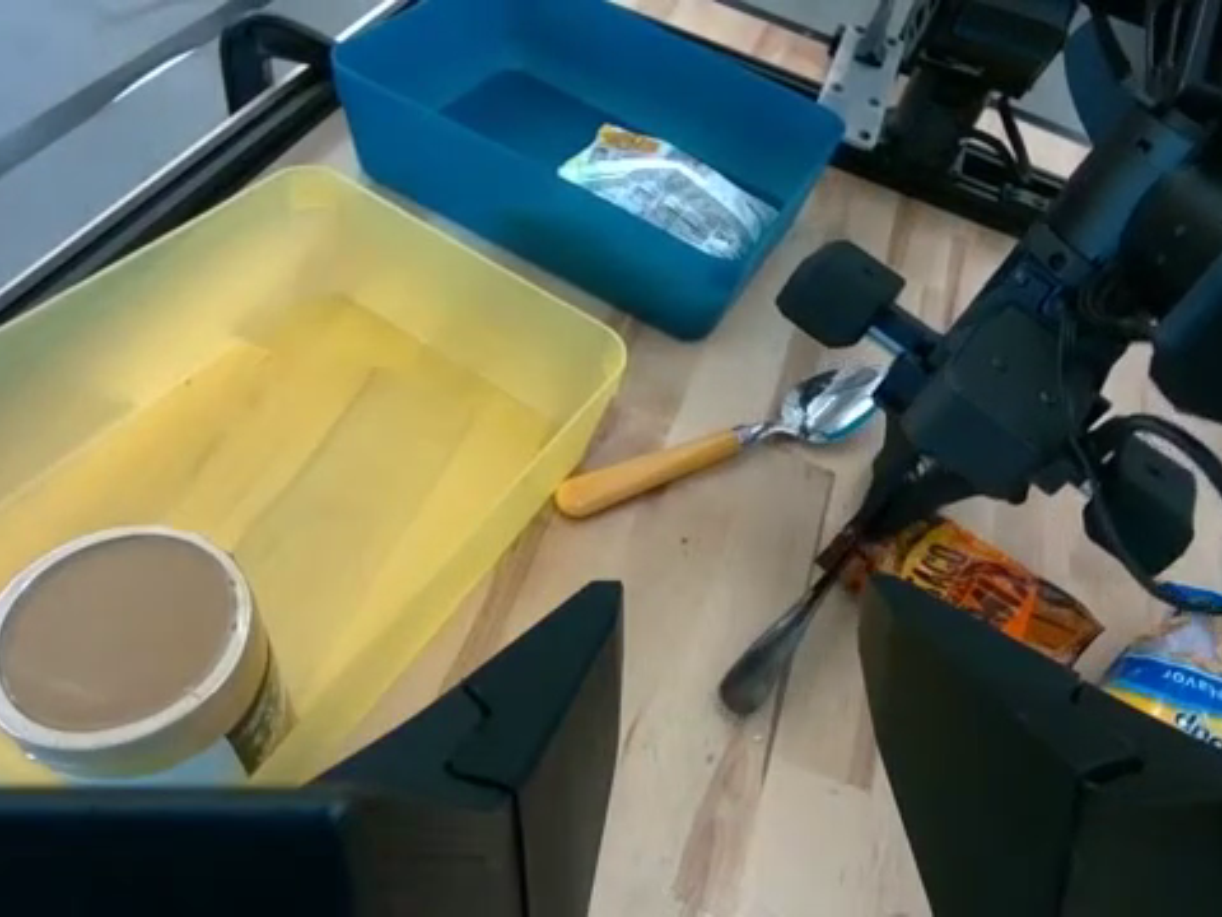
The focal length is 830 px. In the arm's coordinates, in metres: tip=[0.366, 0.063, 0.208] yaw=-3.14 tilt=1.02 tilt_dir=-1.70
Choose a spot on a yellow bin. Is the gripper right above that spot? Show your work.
Yellow bin: at (227, 459)
Going straight down, the gripper lands at: (562, 907)
Gap right in the image ≈ -0.161 m
Gap up in the image ≈ 0.167 m
Image right, in the arm's axes = (cos(yaw), sin(yaw)) = (cos(-3.14), sin(-3.14)) = (-1.000, -0.002)
Image up, in the arm's axes = (-sin(yaw), cos(yaw)) = (0.002, -1.000)
Move = gap right * image right + gap up * image up = -0.161 * (-1.000, -0.002) + 0.167 * (0.002, -1.000) = (0.161, -0.167) m
Target = tip + move = (0.366, 0.063) + (0.161, -0.167) = (0.527, -0.104) m
Distance to move = sqrt(0.161^2 + (-0.167)^2) = 0.232 m
Lined up (within 0.02 m)? 0.232 >= 0.02, so no
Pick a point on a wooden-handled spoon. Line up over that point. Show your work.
Wooden-handled spoon: at (691, 462)
Going straight down, the gripper lands at: (562, 907)
Gap right in the image ≈ 0.045 m
Gap up in the image ≈ 0.195 m
Image right, in the arm's axes = (cos(yaw), sin(yaw)) = (cos(-3.14), sin(-3.14)) = (-1.000, -0.002)
Image up, in the arm's axes = (-sin(yaw), cos(yaw)) = (0.002, -1.000)
Move = gap right * image right + gap up * image up = 0.045 * (-1.000, -0.002) + 0.195 * (0.002, -1.000) = (-0.045, -0.195) m
Target = tip + move = (0.366, 0.063) + (-0.045, -0.195) = (0.321, -0.132) m
Distance to move = sqrt((-0.045)^2 + (-0.195)^2) = 0.200 m
Lined up before moving (within 0.02 m)? 0.200 >= 0.02, so no
